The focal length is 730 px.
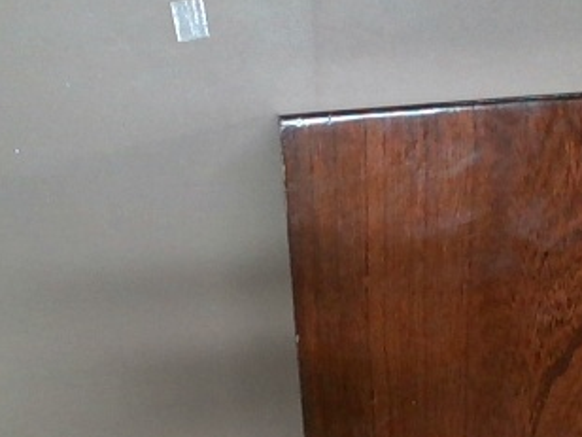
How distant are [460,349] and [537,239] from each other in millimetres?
68

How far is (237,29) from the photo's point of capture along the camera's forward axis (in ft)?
1.796

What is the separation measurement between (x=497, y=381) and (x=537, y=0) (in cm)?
31.6

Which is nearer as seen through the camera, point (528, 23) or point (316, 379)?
point (316, 379)

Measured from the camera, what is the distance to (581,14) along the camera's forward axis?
55.7 cm

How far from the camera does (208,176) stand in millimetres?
562

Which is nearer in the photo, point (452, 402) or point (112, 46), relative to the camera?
point (452, 402)

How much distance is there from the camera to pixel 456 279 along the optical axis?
36.7cm

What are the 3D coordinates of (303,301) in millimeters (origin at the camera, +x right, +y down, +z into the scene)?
(6, 42, 365)

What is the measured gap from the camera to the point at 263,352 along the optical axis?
583 millimetres

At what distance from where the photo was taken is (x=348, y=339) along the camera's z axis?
369 millimetres

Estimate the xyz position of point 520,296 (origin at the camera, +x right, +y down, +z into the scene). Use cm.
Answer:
(11.6, 3.9, 37.0)

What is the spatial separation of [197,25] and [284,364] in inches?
10.63

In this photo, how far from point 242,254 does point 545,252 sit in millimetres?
262

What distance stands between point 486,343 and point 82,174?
0.332 meters

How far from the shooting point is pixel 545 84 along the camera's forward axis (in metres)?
0.563

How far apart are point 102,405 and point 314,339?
28.4 cm

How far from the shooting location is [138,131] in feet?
1.819

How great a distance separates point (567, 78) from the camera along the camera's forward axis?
564 millimetres

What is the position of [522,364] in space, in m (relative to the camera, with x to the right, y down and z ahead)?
(0.119, 0.075, 0.375)
